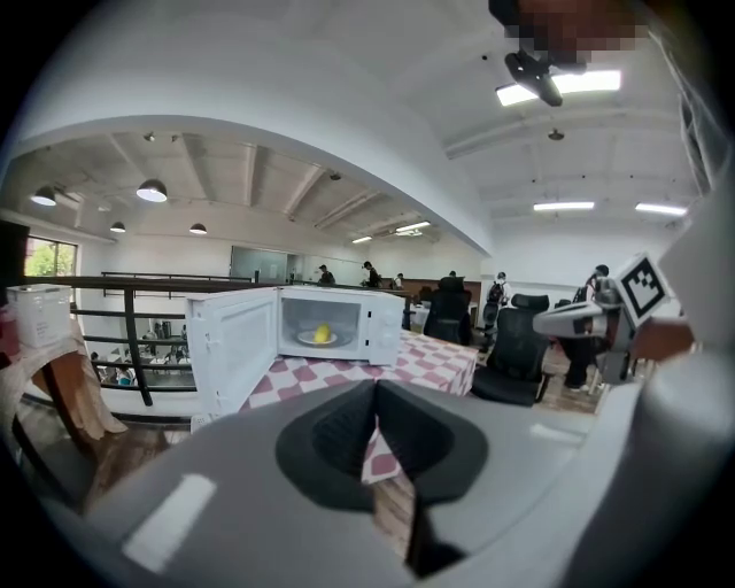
Input: Which of these two is further from the camera: the checked table at column 434, row 358, the plate at column 315, row 339?
Output: the checked table
Input: How long would a straight line from point column 486, row 207 to the plate at column 315, row 339 be?
Output: 516.7 cm
Input: Say the depth of the microwave at column 385, row 326.
Output: 57.7 cm
Input: Tell me the distance from the camera to point column 288, row 335.
Output: 58.6 cm
